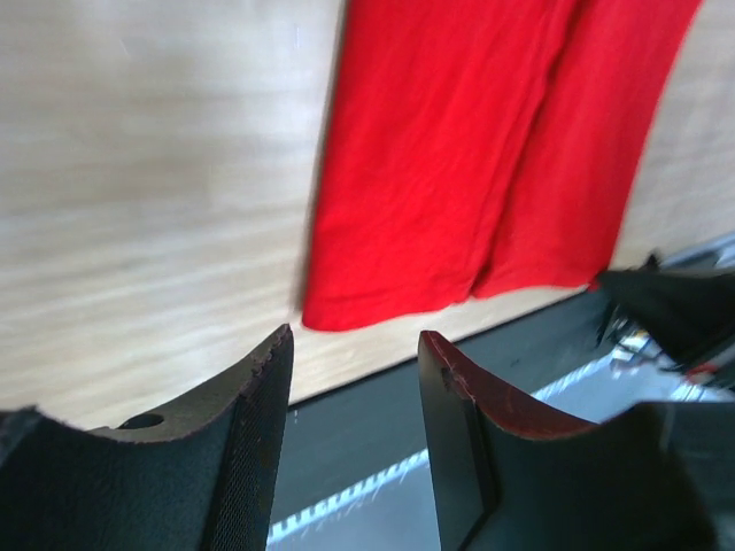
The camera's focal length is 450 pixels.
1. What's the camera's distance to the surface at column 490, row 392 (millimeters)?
I'd say 90 mm.
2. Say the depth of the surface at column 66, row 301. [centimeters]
17.3 cm, roughly.
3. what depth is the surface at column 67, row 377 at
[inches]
Somewhere near 7.4 in.
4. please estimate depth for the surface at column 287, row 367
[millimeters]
Depth: 133 mm.
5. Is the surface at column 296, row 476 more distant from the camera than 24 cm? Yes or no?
yes
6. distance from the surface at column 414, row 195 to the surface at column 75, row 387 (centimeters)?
~18.1 cm
